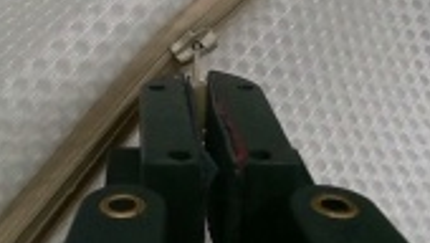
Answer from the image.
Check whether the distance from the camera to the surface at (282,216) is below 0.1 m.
Yes
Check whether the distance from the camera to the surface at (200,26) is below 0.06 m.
No
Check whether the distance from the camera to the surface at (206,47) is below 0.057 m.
No
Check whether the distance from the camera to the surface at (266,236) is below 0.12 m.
Yes
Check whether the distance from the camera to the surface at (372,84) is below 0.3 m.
Yes
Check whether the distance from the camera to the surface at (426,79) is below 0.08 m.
No
